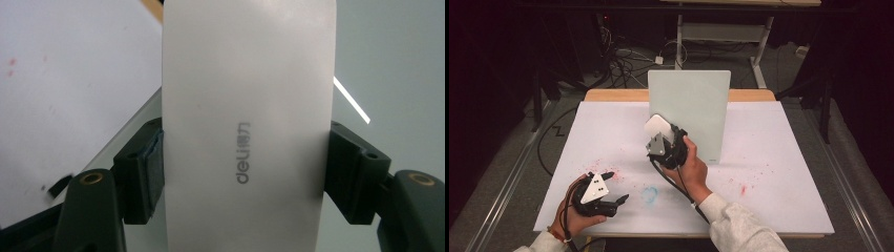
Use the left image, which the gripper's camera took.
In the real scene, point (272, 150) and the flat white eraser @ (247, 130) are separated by 1.2 cm, point to point.
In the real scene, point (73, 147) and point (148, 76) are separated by 13.4 cm, point to point.
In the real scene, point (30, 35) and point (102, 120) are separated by 10.1 cm, point to point.
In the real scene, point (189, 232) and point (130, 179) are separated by 3.9 cm, point to point.
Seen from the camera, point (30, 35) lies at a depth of 20.5 cm.
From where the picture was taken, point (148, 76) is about 28.0 cm away.
